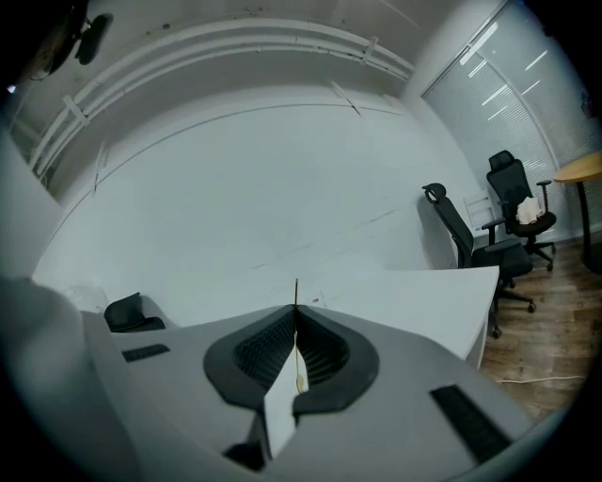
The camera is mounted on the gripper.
1. Could you estimate how much farther the point at (257, 110) is from the camera than the point at (342, 294)? No need to be exact.
approx. 6 inches
2. Can you tell how far the point at (253, 215) is from the camera? No need to be exact.
approx. 29 inches
3. Which is the more distant of the point at (411, 147) and the point at (311, 229)?
the point at (411, 147)
4. Does the point at (418, 203) lie farther from the camera than the point at (350, 223)?
yes
